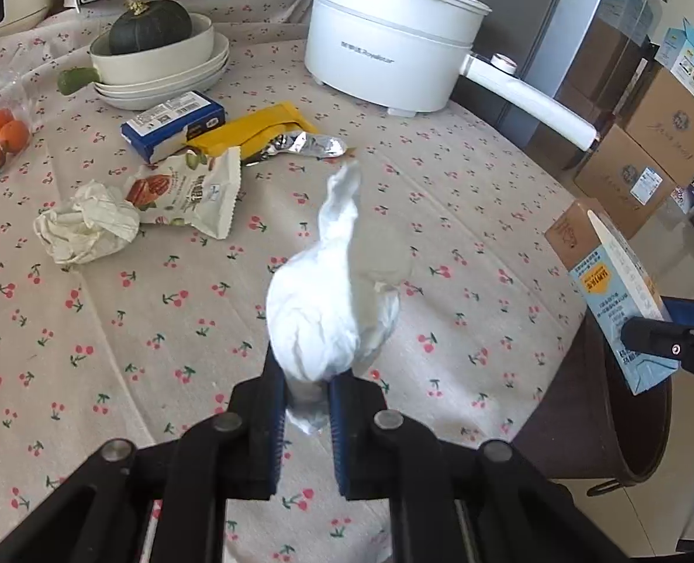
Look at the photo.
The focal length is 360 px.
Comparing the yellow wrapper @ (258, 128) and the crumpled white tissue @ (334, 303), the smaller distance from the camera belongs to the crumpled white tissue.
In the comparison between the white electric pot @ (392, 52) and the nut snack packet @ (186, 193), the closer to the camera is the nut snack packet.
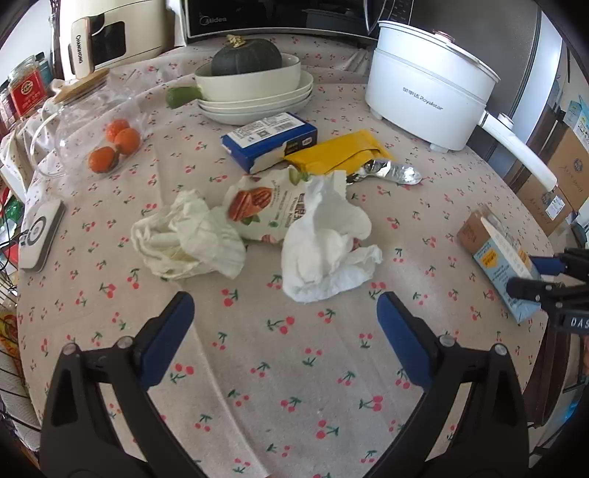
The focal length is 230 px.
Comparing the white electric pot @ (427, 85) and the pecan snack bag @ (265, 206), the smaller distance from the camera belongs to the pecan snack bag.
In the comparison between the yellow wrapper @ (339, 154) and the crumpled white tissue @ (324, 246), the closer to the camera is the crumpled white tissue.
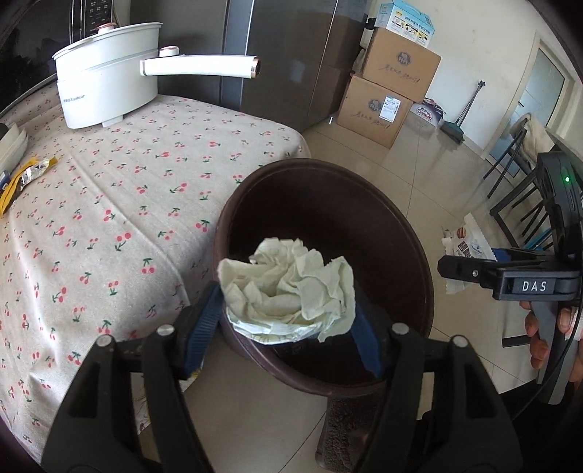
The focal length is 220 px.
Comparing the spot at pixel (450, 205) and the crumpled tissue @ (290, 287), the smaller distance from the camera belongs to the crumpled tissue @ (290, 287).
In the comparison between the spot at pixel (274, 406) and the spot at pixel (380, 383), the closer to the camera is the spot at pixel (380, 383).
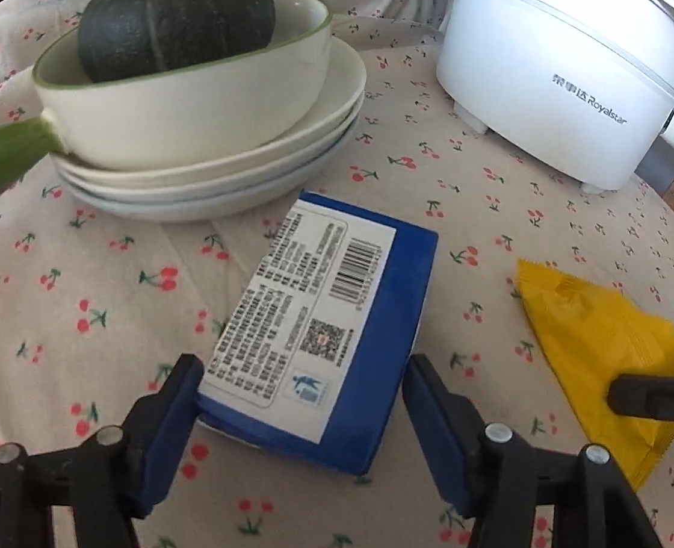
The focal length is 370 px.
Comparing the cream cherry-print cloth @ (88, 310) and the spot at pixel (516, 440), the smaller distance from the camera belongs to the spot at pixel (516, 440).
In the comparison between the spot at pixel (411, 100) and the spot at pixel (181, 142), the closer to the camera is the spot at pixel (181, 142).
